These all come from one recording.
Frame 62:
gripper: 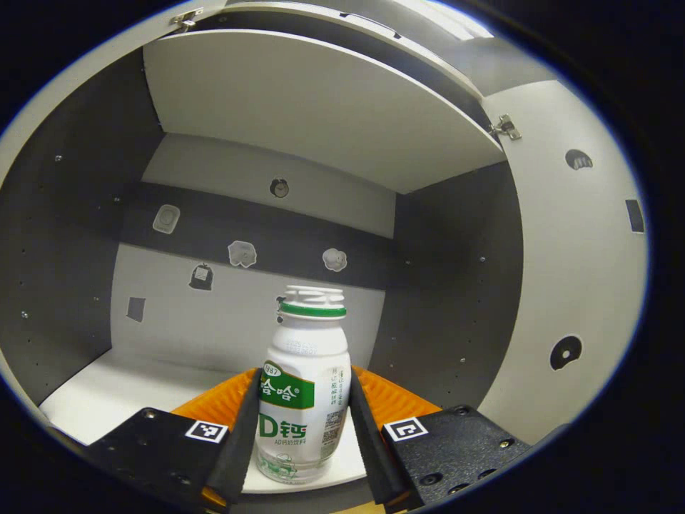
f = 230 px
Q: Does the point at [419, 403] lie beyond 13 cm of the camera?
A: no
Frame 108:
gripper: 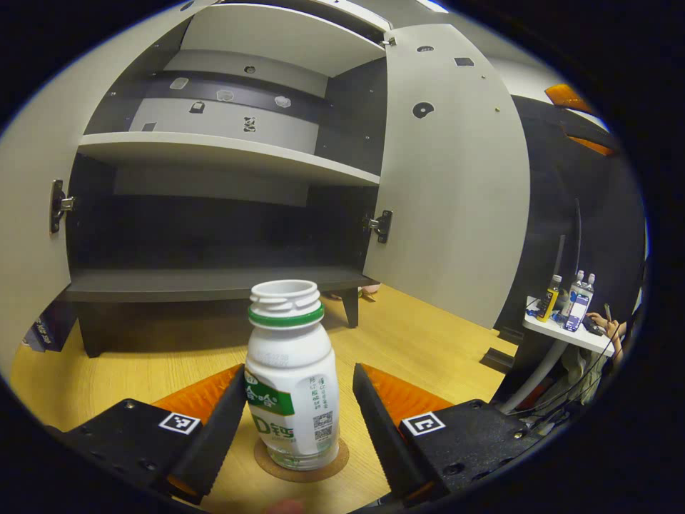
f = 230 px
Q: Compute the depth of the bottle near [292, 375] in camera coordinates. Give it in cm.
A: approx. 9.9 cm
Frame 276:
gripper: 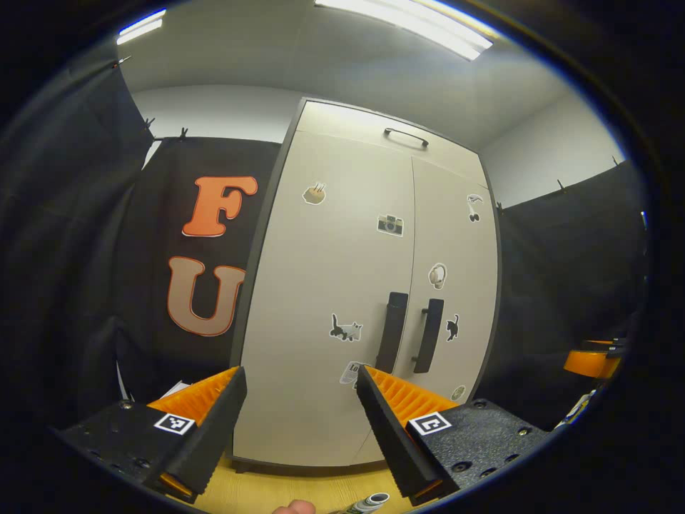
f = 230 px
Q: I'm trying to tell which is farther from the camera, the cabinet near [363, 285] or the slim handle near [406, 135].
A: the slim handle
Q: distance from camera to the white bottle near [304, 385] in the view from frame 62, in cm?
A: approx. 9.5 cm
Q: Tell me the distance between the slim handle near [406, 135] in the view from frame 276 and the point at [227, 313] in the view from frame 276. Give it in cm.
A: approx. 91.4 cm
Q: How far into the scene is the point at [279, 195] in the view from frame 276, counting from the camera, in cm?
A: approx. 39.5 cm
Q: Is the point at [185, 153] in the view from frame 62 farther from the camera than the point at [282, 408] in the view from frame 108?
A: yes
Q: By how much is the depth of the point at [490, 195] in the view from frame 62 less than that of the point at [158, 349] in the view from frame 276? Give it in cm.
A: 34.2 cm
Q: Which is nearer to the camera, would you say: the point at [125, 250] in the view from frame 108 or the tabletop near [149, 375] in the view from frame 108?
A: the tabletop near [149, 375] in the view from frame 108
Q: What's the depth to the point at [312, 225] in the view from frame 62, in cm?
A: approx. 37.7 cm
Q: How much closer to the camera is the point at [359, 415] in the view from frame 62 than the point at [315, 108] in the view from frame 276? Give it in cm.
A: 40.1 cm
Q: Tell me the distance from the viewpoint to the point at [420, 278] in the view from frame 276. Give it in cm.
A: approx. 43.1 cm
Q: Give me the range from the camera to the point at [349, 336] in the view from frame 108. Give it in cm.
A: approx. 41.3 cm
